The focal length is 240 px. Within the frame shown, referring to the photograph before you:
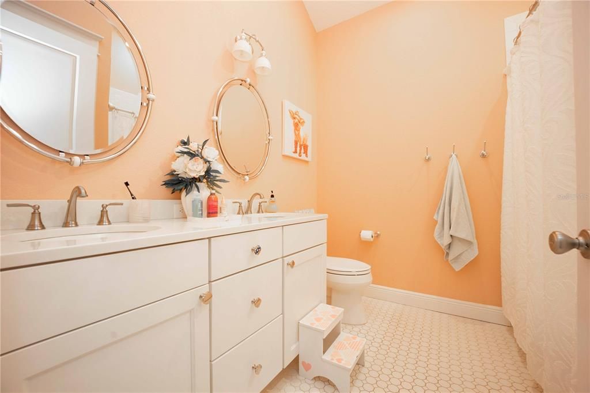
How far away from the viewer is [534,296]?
3.73ft

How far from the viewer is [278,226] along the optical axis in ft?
3.88

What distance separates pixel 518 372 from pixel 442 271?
0.79 metres

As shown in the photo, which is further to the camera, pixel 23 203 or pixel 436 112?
pixel 436 112

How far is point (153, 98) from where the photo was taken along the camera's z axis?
3.86ft

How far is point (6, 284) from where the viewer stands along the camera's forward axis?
457mm

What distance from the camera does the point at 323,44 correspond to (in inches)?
105

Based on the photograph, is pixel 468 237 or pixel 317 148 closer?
pixel 468 237

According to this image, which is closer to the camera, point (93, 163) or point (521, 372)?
point (93, 163)

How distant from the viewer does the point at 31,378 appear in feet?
1.62

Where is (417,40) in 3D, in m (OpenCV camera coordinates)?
(1.09, -1.39, 2.17)

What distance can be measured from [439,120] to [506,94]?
0.45 metres

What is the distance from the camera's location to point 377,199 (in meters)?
2.35

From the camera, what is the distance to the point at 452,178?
1.95m

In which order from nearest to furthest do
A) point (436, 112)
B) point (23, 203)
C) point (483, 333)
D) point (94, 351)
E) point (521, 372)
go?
1. point (94, 351)
2. point (23, 203)
3. point (521, 372)
4. point (483, 333)
5. point (436, 112)

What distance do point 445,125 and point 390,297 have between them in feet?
5.24

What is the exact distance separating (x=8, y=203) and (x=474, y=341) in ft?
8.21

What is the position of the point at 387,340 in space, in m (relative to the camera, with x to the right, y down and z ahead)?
(0.63, 0.98, 1.66)

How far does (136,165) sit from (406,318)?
7.05ft

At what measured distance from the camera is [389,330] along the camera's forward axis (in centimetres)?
178

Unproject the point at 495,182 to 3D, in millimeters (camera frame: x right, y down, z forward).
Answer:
(1547, -105, 1882)

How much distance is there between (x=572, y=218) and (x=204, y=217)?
1390 millimetres

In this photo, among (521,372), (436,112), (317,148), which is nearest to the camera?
(521,372)
